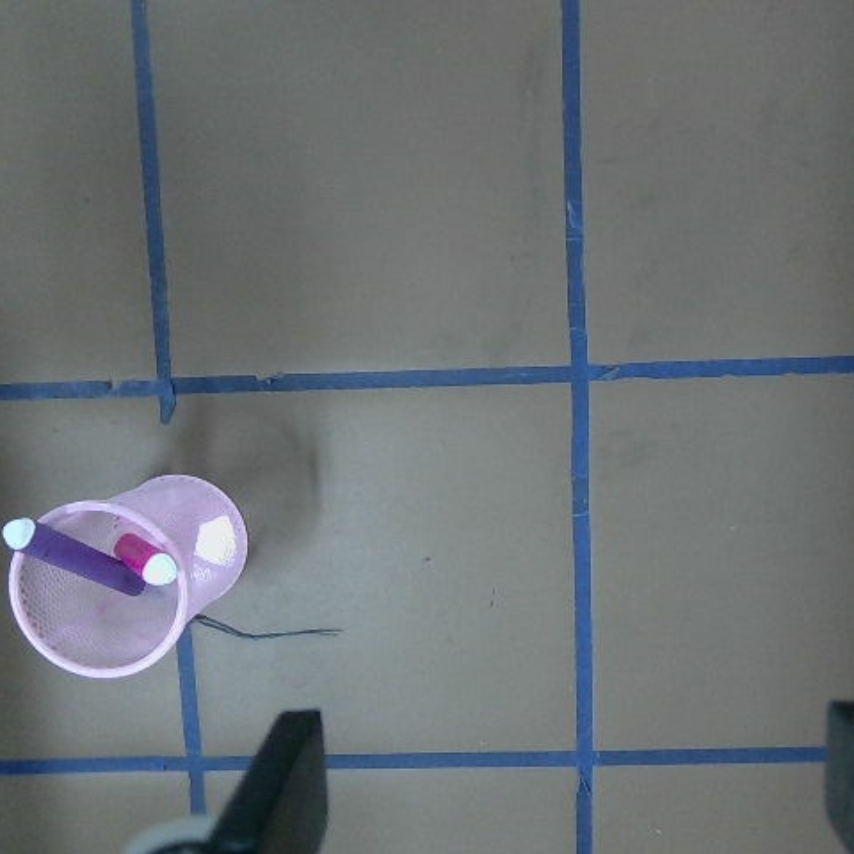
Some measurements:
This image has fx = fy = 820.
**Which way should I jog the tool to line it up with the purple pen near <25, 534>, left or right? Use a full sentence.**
With respect to the fingers, the purple pen near <25, 534> is located on the left.

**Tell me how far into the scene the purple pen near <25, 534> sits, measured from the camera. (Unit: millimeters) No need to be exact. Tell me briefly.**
The purple pen near <25, 534> sits 369 millimeters from the camera.

